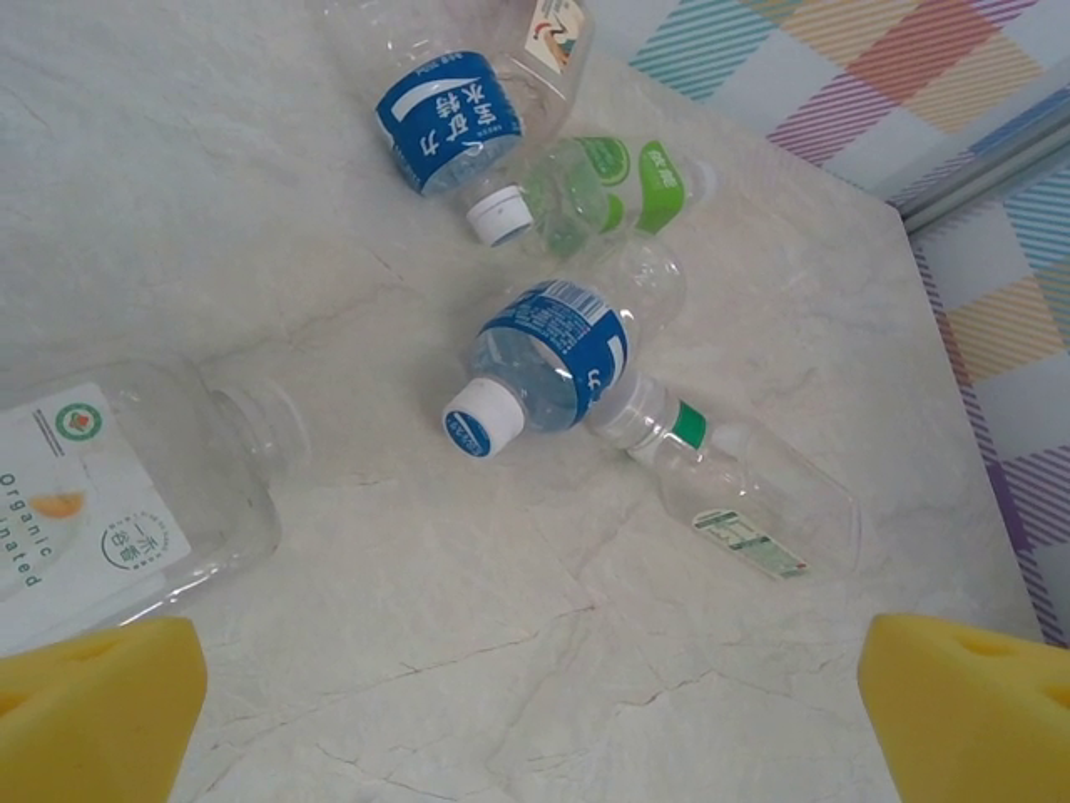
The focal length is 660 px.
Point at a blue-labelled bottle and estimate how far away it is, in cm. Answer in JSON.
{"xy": [559, 347], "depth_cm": 28.7}
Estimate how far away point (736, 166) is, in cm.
56.2
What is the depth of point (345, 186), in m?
0.335
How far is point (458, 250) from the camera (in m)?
0.361
